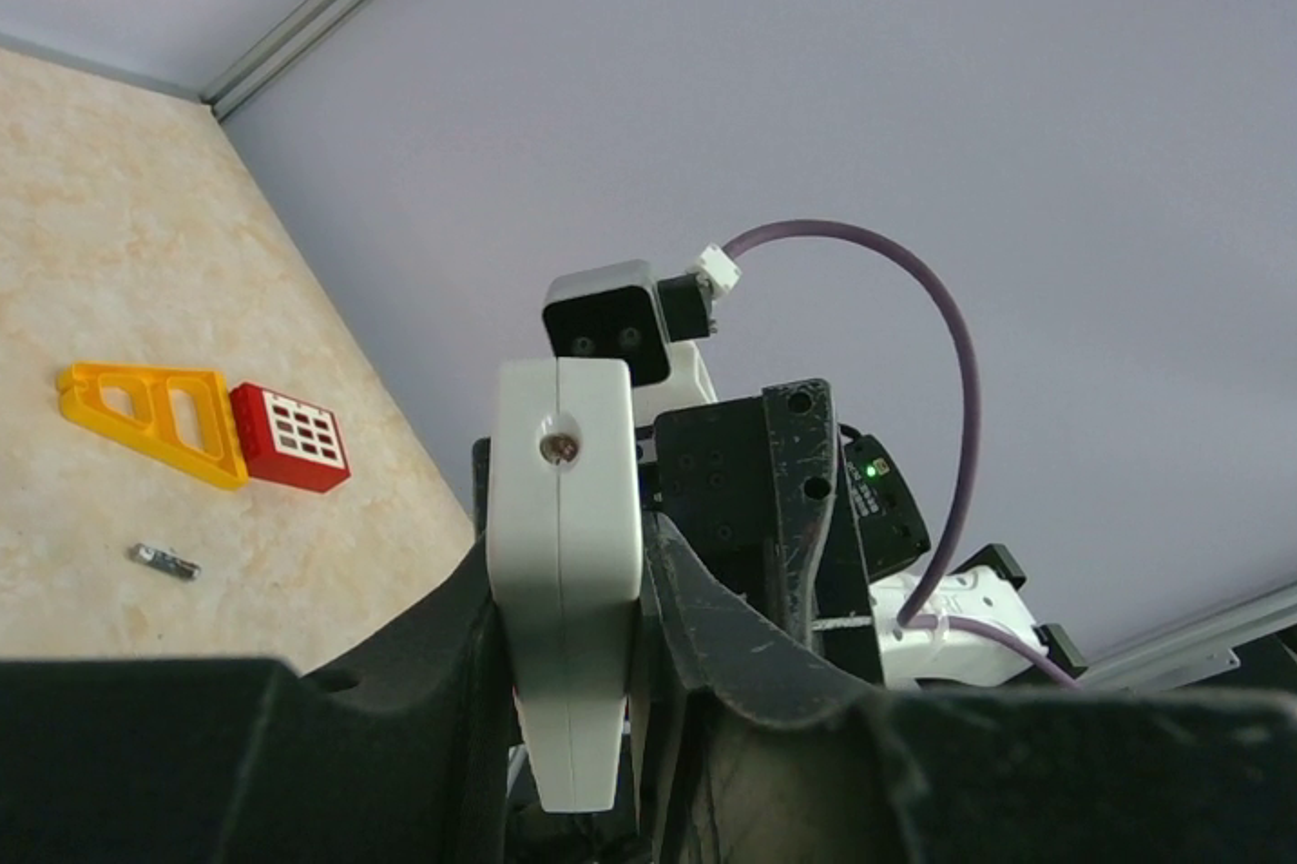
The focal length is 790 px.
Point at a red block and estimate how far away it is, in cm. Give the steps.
Pixel: (285, 428)
Edges: (236, 426), (342, 451)
Size in the image = √((342 - 236)² + (451 - 426)²) = 109 px
Physical size ≈ 8.9 cm
Depth = focal length × physical size / size in the image = 790 × 8.9 / 109 = 64.5 cm
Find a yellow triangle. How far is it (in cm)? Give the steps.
Pixel: (145, 430)
Edges: (73, 366), (236, 437)
Size in the image = √((236 - 73)² + (437 - 366)²) = 178 px
Physical size ≈ 11.5 cm
Depth = focal length × physical size / size in the image = 790 × 11.5 / 178 = 51.0 cm
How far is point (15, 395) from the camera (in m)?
0.45
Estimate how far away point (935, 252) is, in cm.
76.4
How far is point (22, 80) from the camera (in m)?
0.59
